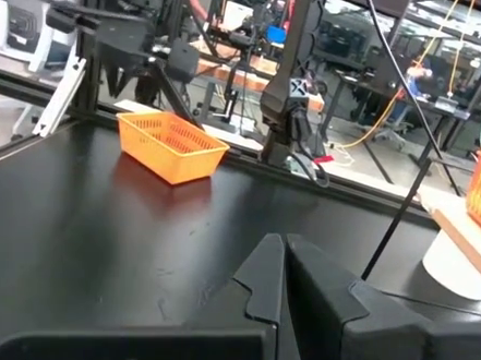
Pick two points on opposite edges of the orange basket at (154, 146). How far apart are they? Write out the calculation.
True size ≈ 15.8 cm
Edge pixels: (118, 117), (213, 172)
Size in pixels = √((213 − 118)² + (172 − 117)²) = 110 px
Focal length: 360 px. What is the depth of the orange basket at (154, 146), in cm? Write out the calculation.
Depth = focal length × true size ÷ size in pixels = 360 × 15.8 ÷ 110 = 51.7 cm
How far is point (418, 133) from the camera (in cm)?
356.5
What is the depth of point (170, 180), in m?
0.501
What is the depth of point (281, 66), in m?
0.583
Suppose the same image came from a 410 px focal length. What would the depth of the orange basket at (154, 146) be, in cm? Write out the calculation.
Depth = focal length × true size ÷ size in pixels = 410 × 15.8 ÷ 110 = 58.9 cm
